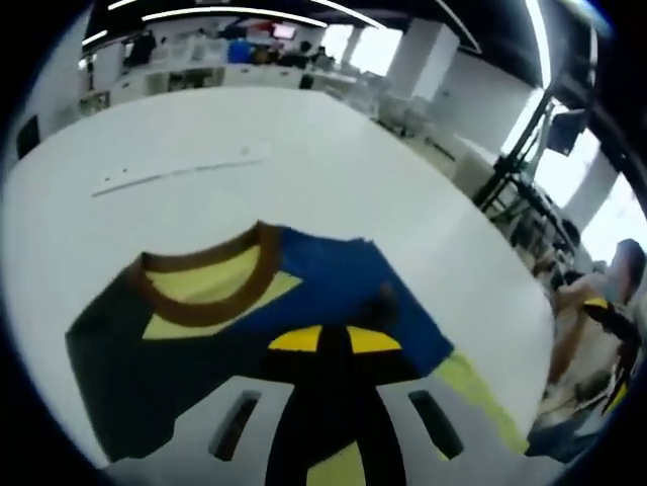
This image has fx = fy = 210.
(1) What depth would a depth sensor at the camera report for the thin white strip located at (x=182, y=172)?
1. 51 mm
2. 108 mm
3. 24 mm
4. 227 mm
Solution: 4
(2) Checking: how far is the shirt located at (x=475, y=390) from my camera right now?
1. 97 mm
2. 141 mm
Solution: 2
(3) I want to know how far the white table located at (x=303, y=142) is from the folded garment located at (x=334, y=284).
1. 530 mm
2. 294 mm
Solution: 2
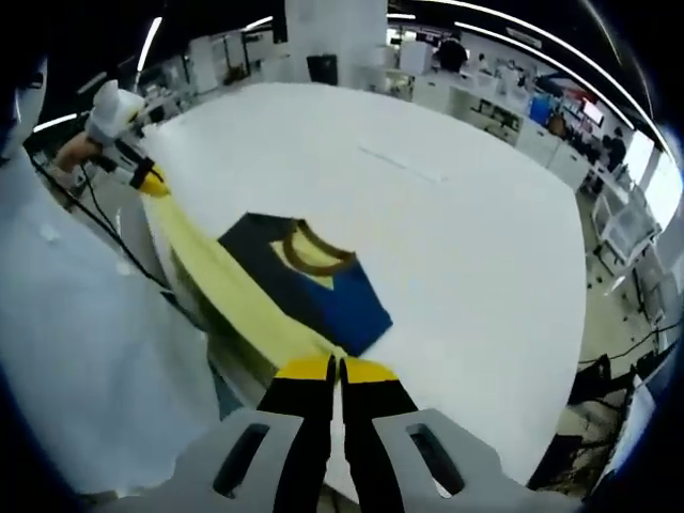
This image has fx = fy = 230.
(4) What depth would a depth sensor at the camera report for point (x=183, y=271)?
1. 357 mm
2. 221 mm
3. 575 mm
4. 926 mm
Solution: 1
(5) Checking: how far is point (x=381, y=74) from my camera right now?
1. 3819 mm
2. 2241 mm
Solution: 2
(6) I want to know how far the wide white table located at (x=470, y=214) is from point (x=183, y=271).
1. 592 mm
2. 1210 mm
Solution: 1
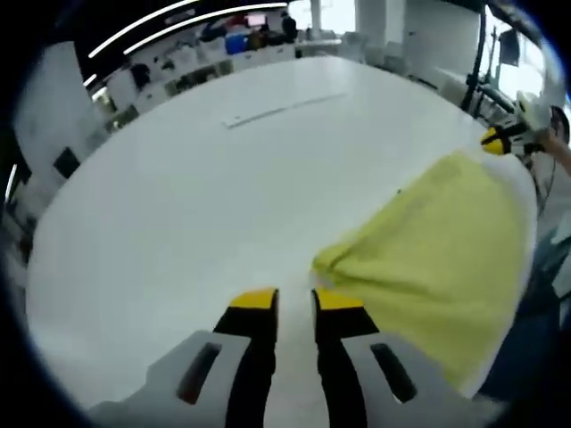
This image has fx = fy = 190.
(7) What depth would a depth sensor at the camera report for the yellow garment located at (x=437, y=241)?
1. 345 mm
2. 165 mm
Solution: 2
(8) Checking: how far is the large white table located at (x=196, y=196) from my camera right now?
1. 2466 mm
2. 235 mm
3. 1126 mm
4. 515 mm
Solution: 2
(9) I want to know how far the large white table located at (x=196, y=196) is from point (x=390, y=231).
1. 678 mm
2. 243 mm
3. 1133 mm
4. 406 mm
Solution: 2
